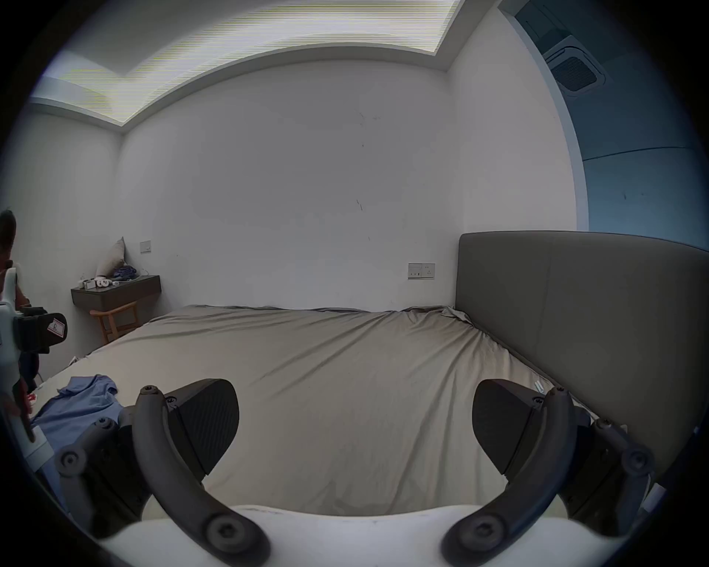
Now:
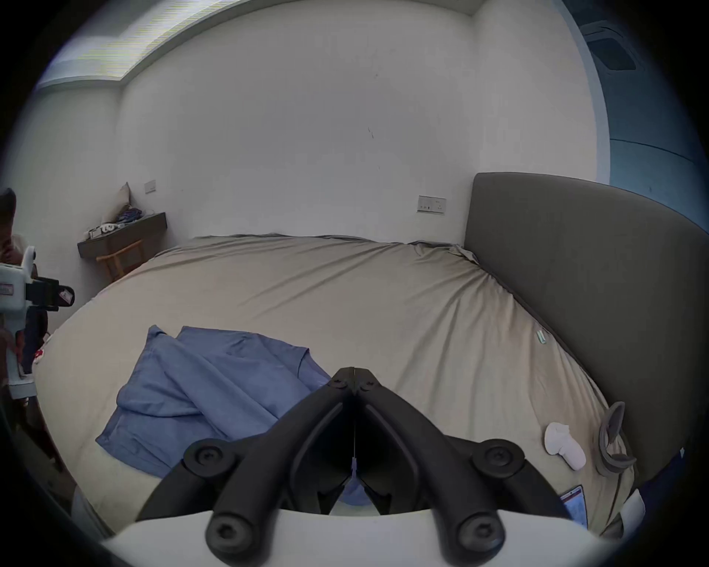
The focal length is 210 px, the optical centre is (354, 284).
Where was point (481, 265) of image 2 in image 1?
[474, 324]
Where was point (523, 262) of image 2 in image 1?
[514, 318]
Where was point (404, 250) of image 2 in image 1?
[399, 319]
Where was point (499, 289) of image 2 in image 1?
[493, 346]
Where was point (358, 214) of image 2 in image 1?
[351, 286]
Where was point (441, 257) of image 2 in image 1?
[435, 322]
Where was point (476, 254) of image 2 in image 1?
[468, 313]
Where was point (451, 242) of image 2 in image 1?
[443, 304]
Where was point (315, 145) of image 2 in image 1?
[307, 219]
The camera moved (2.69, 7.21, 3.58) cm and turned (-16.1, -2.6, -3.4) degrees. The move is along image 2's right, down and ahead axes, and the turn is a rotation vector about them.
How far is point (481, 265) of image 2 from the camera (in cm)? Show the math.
Match in image 1: (474, 324)
Lens distortion: too large to triangulate
Depth ≈ 99.1 cm
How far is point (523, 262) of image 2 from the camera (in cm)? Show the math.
Match in image 1: (514, 318)
Lens distortion: too large to triangulate
Depth ≈ 65.9 cm
